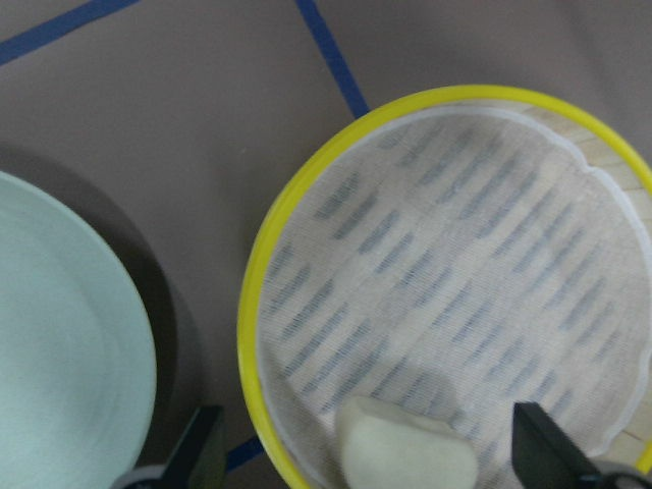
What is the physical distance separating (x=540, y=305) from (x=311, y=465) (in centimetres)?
15.0

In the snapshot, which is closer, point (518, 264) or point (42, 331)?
point (42, 331)

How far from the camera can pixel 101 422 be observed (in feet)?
0.781

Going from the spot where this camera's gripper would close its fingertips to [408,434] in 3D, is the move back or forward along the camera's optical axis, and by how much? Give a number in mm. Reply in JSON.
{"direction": "forward", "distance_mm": 32}

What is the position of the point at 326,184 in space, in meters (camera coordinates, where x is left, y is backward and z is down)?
(0.002, -0.236, -0.029)

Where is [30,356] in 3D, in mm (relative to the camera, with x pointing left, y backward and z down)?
(150, -234, 56)

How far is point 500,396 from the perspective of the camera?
10.24 inches

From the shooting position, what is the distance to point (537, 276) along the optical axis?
0.859 ft

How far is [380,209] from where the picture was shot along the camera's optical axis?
0.803 feet

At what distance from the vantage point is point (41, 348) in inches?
9.24

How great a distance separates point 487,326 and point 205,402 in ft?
0.518

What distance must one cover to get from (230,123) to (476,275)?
154mm

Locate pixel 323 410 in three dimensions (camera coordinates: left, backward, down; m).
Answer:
(0.004, -0.242, 0.086)

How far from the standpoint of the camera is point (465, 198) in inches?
9.92

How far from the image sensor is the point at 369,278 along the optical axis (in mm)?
246

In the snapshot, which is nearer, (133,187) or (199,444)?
(199,444)

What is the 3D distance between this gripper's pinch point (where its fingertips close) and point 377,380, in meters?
0.088

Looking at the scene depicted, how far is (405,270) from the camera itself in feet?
0.816

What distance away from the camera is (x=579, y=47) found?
0.279 m

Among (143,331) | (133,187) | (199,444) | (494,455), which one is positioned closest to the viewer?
(199,444)

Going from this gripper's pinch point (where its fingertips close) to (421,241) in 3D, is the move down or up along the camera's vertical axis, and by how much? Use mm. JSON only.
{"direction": "up", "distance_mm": 59}

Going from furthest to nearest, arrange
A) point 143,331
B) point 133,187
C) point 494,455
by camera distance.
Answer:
point 494,455, point 133,187, point 143,331

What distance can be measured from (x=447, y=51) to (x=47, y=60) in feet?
0.689

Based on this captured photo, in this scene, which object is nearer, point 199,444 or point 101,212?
point 199,444

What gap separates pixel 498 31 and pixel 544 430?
22.8 centimetres

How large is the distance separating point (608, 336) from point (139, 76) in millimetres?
294

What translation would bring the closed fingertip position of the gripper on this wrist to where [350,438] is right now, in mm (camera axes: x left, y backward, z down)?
(3, -38, 24)
